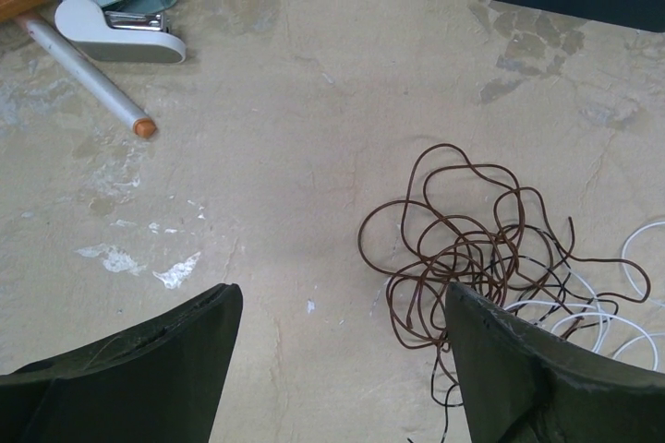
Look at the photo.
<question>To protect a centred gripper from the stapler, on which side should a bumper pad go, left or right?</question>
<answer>left</answer>
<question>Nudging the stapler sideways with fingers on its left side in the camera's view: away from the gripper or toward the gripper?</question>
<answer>toward the gripper</answer>
